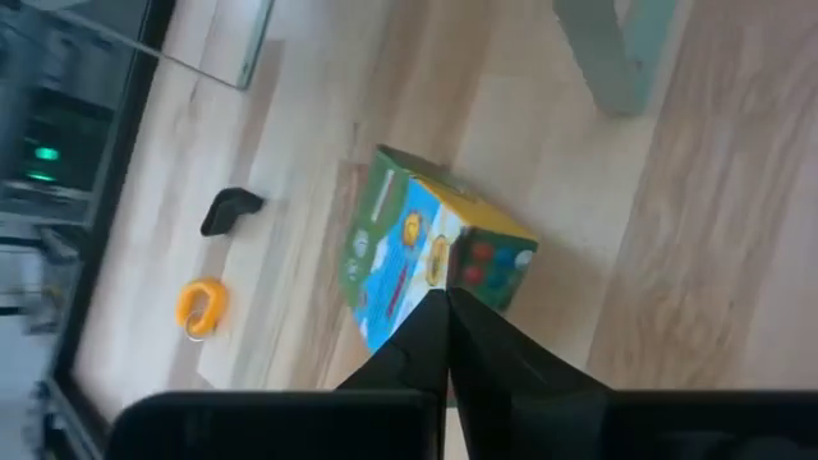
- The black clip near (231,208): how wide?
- 2.3 centimetres
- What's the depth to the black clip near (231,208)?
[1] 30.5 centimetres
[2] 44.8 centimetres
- 1
